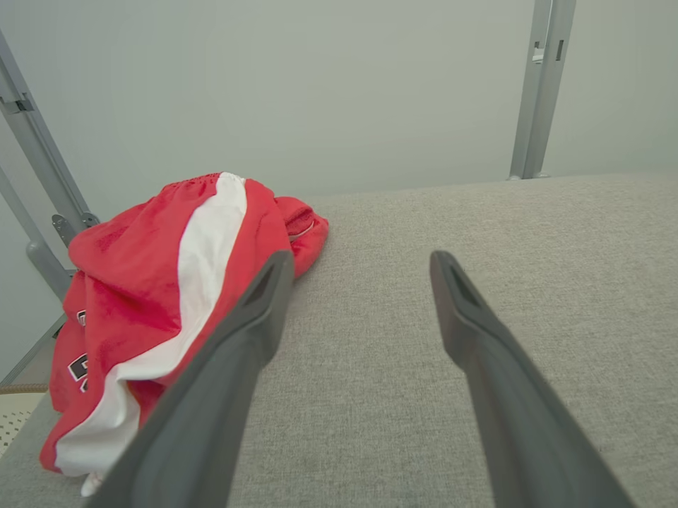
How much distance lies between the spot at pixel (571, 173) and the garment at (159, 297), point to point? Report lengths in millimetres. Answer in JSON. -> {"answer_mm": 845}
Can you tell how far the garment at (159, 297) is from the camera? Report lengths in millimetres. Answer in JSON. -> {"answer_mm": 213}
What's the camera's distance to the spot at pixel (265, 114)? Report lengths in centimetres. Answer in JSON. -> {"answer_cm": 68.1}
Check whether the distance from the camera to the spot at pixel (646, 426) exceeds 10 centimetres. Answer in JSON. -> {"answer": true}
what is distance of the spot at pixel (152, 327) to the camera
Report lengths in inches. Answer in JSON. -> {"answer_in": 8.2}
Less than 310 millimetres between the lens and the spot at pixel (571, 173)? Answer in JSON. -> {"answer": false}
